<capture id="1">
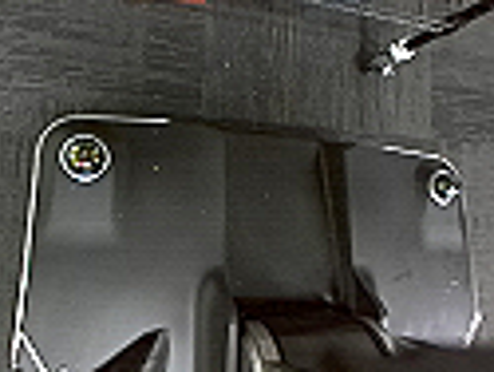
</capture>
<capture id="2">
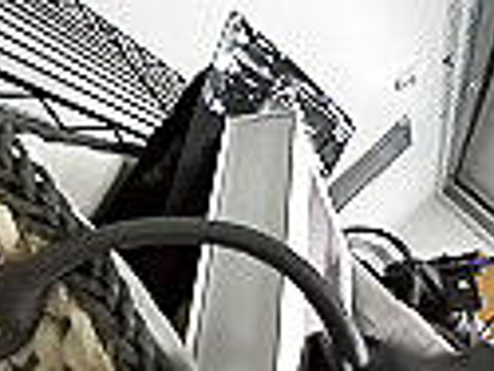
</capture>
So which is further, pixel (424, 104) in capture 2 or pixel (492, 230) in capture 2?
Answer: pixel (492, 230) in capture 2
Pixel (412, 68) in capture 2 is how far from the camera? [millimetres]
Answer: 1275
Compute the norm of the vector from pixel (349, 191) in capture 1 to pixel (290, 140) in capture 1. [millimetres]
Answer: 119
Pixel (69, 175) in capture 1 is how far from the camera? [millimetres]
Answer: 389
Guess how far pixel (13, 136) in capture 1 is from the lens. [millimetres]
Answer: 597
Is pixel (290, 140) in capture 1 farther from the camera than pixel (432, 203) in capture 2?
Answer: no
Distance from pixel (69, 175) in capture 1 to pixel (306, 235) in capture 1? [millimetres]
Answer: 334
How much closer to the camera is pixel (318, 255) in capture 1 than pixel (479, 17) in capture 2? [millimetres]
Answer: 661
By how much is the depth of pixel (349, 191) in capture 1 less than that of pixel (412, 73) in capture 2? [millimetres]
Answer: 726
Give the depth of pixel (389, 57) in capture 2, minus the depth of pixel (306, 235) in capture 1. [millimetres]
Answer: 607
